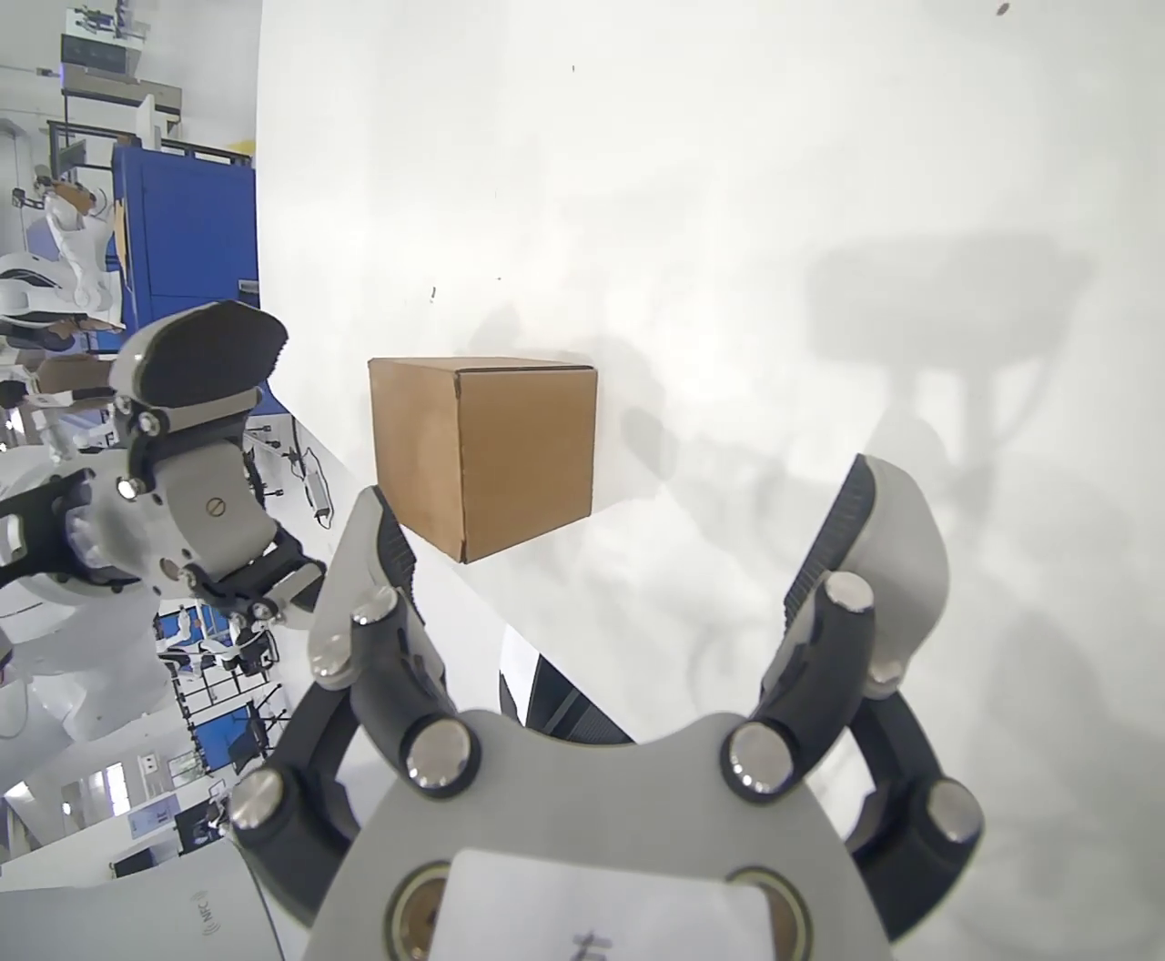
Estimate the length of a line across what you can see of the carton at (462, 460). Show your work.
Actual span: about 11.3 cm
Endpoints: (376, 461), (593, 459)
Span in pixels = sqrt((593 - 376)^2 + (461 - 459)^2) = 217 px
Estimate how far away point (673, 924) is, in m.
0.041
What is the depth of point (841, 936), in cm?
4.2
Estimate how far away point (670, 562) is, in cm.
21.2
